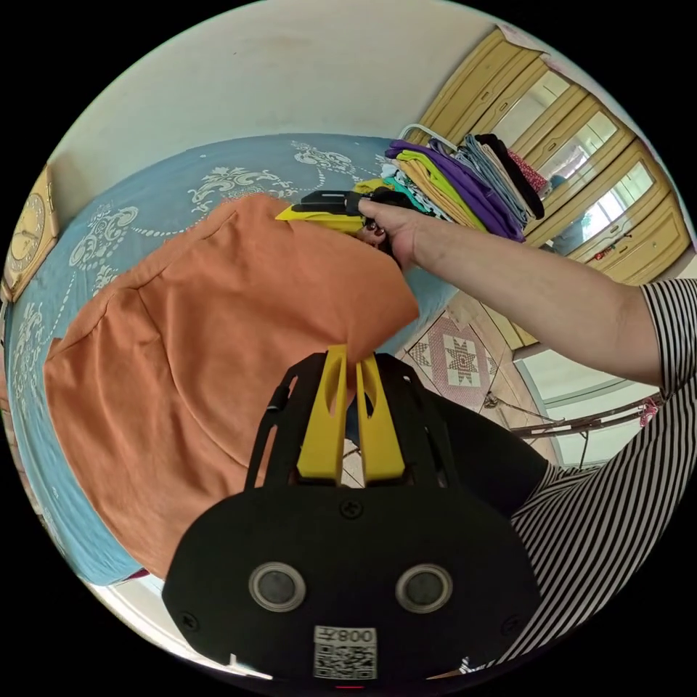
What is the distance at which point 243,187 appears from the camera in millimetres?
418

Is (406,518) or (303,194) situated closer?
(406,518)

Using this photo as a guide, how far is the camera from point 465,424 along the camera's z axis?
0.852ft

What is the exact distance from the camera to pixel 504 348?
1653 mm

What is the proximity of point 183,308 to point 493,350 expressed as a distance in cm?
202.4

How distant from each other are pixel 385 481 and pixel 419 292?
0.462 m

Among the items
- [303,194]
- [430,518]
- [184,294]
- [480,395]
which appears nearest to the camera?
[430,518]

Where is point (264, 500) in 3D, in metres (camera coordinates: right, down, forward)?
(-0.026, 0.043, 0.048)

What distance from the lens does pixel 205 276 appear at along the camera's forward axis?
264 mm

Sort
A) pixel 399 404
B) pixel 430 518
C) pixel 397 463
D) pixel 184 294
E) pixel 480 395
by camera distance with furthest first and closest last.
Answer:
pixel 480 395 > pixel 184 294 > pixel 399 404 > pixel 397 463 > pixel 430 518

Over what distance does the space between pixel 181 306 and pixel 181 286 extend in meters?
0.044

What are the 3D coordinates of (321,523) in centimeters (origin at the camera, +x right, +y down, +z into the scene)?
(-0.8, 4.6, 4.3)

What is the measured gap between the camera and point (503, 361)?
5.201 ft

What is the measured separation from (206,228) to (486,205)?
63.3cm

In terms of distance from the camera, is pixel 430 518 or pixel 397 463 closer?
pixel 430 518

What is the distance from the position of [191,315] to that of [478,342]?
1.825m

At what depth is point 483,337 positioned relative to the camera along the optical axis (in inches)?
61.39

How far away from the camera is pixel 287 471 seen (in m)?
0.061

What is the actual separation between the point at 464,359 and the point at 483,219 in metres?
1.188

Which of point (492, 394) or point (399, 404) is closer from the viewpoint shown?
point (399, 404)

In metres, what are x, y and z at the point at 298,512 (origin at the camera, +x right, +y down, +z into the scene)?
(-0.015, 0.044, 0.046)

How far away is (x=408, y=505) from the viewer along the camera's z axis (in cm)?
4.7

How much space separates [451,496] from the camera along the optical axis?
4.8cm
